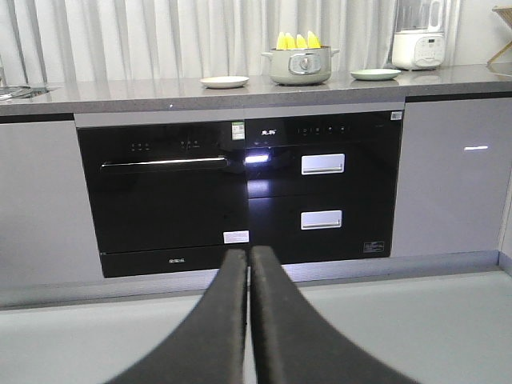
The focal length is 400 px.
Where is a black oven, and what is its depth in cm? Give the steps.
Position in the image: (161, 193)
Edges: (90, 200), (396, 177)
Size in pixels = √((396 − 90)² + (200 − 177)²) = 307 px
Physical size ≈ 117.6 cm
Distance = focal length × physical size / size in pixels = 400 × 117.6 / 307 = 153.2 cm
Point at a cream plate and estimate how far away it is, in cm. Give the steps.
Position in the image: (225, 80)
Edges: (201, 82), (247, 82)
Size in pixels = 247 − 201 = 46 px
Physical size ≈ 18.2 cm
Distance = focal length × physical size / size in pixels = 400 × 18.2 / 46 = 158.3 cm
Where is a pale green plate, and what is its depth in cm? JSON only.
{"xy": [375, 74], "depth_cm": 157.5}
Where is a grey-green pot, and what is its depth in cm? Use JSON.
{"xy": [300, 67], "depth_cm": 147.4}
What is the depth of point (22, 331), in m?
1.490
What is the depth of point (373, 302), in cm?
158.2
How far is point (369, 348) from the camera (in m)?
1.351
